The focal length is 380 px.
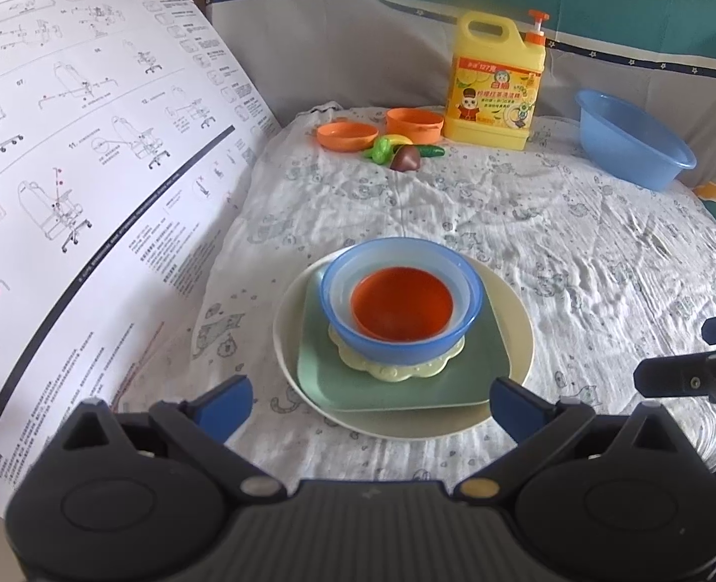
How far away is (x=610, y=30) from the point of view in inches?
18.45

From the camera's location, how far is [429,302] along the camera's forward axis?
241 mm

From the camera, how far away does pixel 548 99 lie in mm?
619

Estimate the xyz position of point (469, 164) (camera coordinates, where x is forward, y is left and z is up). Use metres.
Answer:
(0.504, -0.162, 0.185)

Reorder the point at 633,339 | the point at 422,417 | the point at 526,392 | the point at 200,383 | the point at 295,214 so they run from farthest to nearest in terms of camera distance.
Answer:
the point at 295,214
the point at 633,339
the point at 200,383
the point at 422,417
the point at 526,392

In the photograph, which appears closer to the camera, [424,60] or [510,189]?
[510,189]

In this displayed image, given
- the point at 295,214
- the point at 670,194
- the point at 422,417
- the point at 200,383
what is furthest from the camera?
the point at 670,194

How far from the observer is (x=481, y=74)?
48.2 cm

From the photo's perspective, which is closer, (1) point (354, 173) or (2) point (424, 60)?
(1) point (354, 173)

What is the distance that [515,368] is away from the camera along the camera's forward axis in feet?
0.751

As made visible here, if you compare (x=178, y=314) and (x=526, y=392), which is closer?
(x=526, y=392)

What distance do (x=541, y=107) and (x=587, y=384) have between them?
627 mm

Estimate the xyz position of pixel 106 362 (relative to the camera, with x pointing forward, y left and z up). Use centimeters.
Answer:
(25.7, 21.2, -6.0)

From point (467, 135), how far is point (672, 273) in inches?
15.03

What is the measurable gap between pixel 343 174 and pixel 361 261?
24.1 cm

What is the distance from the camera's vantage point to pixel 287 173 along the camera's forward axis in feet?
1.535

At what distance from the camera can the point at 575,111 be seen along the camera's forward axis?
62.0 cm

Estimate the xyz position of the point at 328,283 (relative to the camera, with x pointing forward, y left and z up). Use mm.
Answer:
(247, 19, 5)

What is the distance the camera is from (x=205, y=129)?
46.1 cm

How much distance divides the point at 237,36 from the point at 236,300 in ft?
2.058

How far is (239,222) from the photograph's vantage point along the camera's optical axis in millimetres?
391

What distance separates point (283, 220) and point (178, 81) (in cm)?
30.1

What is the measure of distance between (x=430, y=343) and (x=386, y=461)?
2.94 inches
